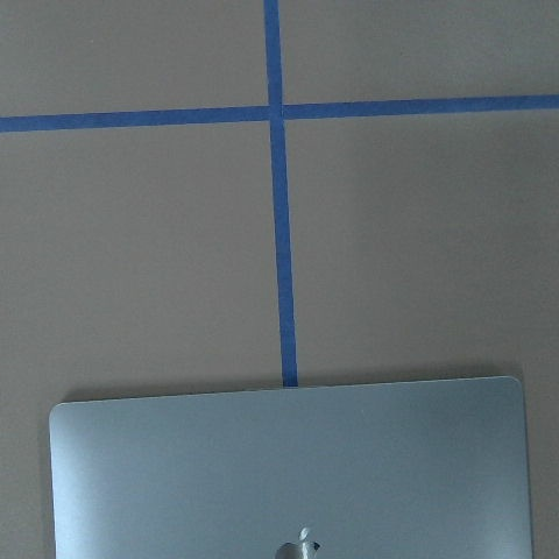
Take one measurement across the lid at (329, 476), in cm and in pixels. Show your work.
Actual size ≈ 30.4 cm
Endpoints: (52, 490), (528, 466)
Size in the image = sqrt((528 - 52)^2 + (490 - 466)^2) = 477 px
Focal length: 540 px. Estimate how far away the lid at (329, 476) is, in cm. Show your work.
Distance = focal length * actual size / size in the image = 540 * 30.4 / 477 = 34.4 cm
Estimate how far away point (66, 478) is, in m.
0.341
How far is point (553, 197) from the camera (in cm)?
36.1
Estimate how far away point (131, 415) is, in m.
0.344
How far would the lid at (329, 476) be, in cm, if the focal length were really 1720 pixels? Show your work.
Distance = focal length * actual size / size in the image = 1720 * 30.4 / 477 = 109.6 cm
